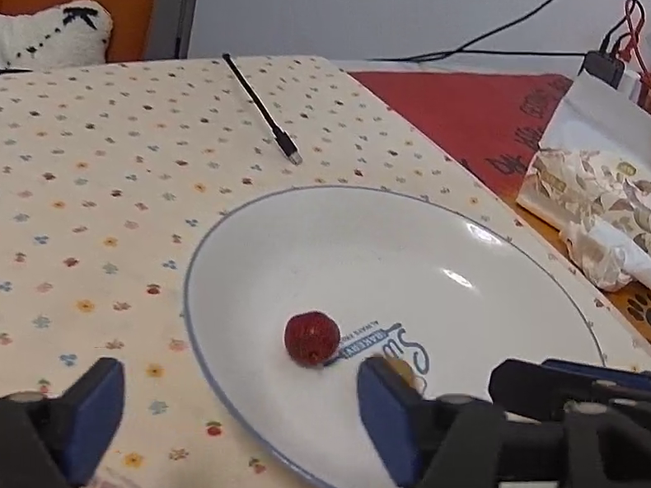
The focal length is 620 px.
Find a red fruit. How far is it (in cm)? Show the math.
Location: (308, 335)
Opposite edges: (284, 338), (339, 338)
Apparent size = 339 − 284 = 55 px
Actual size ≈ 2.5 cm
Depth = focal length × actual size / apparent size = 620 × 2.5 / 55 = 28.2 cm
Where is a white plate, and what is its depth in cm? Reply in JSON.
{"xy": [414, 283], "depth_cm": 33.4}
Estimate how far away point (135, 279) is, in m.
0.314
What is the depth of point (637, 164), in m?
0.399
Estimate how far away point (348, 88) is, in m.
0.575
